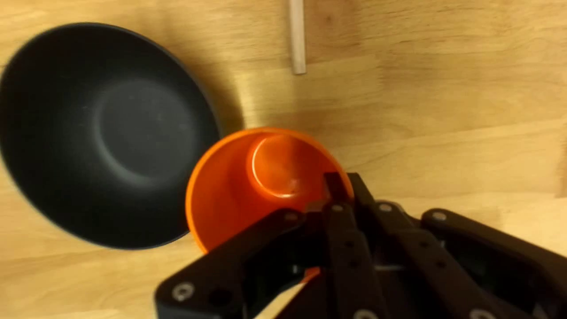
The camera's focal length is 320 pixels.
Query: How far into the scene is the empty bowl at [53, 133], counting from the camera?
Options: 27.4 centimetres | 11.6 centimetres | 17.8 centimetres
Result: 27.4 centimetres
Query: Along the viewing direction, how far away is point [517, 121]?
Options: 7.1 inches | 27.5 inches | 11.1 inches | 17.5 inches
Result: 11.1 inches
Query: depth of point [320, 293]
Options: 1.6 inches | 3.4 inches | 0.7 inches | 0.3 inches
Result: 3.4 inches
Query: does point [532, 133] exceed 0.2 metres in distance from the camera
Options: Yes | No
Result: Yes
